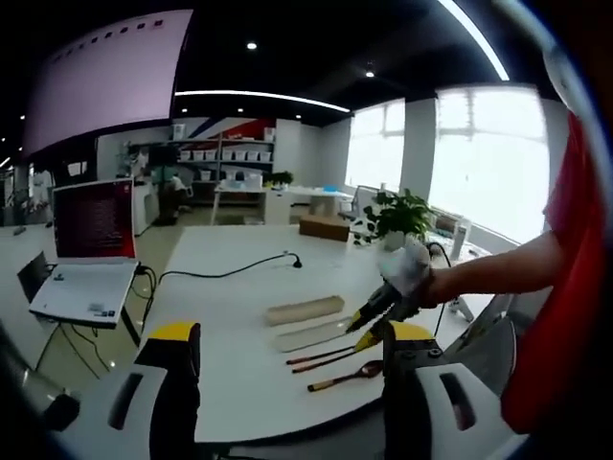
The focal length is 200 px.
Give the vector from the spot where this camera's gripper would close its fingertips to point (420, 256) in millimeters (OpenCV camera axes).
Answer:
(171, -17, 122)

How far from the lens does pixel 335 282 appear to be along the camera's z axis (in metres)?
0.732

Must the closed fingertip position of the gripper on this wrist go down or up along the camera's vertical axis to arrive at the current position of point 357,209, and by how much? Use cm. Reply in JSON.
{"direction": "up", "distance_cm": 40.2}

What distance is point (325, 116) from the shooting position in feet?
17.852

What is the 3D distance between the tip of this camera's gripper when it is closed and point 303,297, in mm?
528

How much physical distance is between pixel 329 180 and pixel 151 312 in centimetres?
566.2

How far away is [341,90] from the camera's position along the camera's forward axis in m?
3.600

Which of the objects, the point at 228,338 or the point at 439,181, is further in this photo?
the point at 439,181

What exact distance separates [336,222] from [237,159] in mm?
5159

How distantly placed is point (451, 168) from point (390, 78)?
1859 millimetres

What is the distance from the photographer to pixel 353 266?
0.873 meters

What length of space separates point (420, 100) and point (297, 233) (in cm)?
316.6

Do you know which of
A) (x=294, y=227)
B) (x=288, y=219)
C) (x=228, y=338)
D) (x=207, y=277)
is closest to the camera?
(x=228, y=338)

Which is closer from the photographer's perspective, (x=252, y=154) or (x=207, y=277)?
(x=207, y=277)

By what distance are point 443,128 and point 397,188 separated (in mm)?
1455

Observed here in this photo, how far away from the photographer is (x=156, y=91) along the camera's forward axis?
30.2cm

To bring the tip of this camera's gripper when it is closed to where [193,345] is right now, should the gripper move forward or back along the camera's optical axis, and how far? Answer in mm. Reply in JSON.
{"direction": "back", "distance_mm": 44}

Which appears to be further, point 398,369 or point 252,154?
point 252,154

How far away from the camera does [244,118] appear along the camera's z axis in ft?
17.379

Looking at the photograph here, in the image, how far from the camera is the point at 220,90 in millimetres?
3488

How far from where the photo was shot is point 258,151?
18.391 ft

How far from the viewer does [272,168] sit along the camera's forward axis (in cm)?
588.2

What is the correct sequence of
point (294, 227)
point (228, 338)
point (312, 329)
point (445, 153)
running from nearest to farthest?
point (228, 338)
point (312, 329)
point (294, 227)
point (445, 153)

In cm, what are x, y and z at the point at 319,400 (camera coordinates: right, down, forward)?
(3.8, 32.0, 28.8)

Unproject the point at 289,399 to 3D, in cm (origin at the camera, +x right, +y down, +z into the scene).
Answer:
(-1.8, 31.5, 28.8)

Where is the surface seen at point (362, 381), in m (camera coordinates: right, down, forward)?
(0.134, 0.315, 0.327)

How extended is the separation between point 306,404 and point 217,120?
6.563 metres
